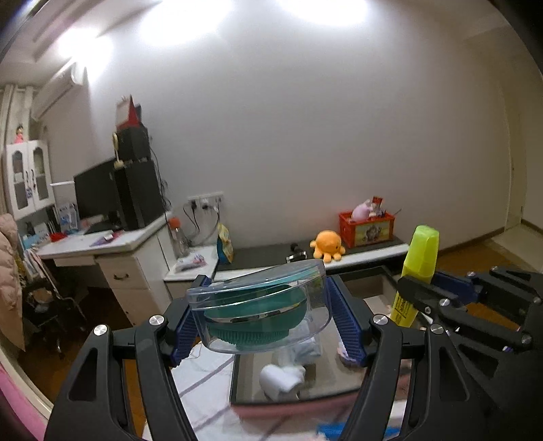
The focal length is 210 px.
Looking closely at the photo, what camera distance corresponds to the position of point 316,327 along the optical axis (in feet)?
0.292

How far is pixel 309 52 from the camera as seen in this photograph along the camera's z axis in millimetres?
986

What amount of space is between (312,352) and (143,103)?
1.571 m

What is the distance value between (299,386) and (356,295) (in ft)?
0.764

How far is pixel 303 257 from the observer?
1106mm

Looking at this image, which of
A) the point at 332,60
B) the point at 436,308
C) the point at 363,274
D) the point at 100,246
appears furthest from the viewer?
the point at 332,60

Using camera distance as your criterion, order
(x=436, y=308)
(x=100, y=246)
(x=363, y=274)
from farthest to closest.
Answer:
(x=100, y=246)
(x=363, y=274)
(x=436, y=308)

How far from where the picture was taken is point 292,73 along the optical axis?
1.041 meters

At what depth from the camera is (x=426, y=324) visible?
8.11 inches

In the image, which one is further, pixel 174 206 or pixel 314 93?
pixel 174 206

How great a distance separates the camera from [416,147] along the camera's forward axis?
1.176 metres

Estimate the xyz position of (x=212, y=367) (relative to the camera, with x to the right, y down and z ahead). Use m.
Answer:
(-0.084, 0.224, 0.260)

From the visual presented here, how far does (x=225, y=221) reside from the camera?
4.382 ft

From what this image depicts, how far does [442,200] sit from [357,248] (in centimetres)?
102.8

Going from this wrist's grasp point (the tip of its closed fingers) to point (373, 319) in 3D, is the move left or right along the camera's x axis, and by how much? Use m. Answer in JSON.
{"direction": "right", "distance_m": 0.044}

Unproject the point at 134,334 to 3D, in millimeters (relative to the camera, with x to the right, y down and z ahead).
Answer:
(-54, 46, 64)

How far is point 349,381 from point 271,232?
3.843 feet

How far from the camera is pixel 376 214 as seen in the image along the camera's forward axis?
3.969 ft

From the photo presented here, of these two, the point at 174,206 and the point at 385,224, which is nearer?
the point at 385,224

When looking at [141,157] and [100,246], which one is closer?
[100,246]

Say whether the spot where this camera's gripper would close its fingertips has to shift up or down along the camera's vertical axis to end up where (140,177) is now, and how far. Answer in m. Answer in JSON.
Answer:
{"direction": "up", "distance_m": 0.288}

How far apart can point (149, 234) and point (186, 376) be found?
904 mm

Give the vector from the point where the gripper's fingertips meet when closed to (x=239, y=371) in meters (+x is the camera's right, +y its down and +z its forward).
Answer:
(-0.034, 0.155, 0.086)

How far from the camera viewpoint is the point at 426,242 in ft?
0.321

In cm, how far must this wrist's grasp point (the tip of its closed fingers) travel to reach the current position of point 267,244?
125.8

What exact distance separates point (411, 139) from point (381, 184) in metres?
0.442

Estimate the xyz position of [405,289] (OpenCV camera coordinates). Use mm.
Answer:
(92, 44, 111)
